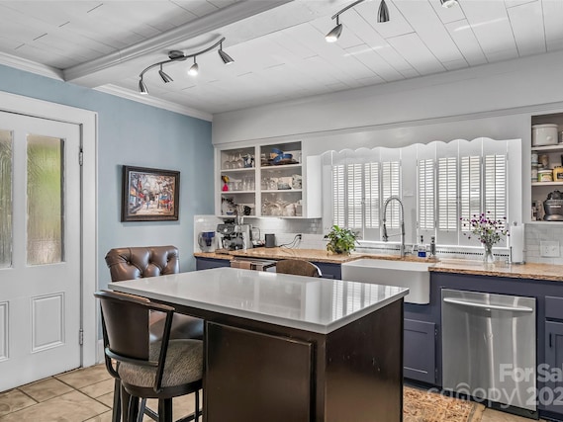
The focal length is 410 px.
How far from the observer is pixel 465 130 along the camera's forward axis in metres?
3.43

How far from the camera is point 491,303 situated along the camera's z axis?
2.88 meters

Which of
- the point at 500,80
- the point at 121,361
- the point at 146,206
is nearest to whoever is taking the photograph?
the point at 121,361

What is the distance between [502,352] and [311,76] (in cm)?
260

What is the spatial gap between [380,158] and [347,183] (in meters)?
0.43

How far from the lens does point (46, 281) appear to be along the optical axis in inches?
132

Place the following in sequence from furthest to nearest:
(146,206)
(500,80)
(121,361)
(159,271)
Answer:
(146,206), (500,80), (159,271), (121,361)

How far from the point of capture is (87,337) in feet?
11.9

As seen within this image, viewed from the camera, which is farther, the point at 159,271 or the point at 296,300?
the point at 159,271

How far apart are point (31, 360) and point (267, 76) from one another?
3006mm

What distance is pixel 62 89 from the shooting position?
3.45m

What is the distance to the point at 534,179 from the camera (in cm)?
320

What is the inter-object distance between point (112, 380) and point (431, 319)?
8.40 ft

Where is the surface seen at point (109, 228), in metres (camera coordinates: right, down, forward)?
(-1.58, 0.16, 3.79)

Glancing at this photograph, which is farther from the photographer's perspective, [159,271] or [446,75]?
[446,75]

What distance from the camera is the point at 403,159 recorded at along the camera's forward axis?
3900 mm

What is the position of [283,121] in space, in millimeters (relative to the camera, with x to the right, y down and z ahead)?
(22, -961, 4398)

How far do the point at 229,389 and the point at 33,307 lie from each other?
244 cm

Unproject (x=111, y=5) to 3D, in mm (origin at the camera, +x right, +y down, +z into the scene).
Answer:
(-966, -1168, 2348)

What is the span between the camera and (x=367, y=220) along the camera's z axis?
4153mm

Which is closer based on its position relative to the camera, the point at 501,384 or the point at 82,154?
the point at 501,384

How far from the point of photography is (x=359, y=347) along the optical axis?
5.14 ft

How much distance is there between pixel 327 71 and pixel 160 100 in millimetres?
1810
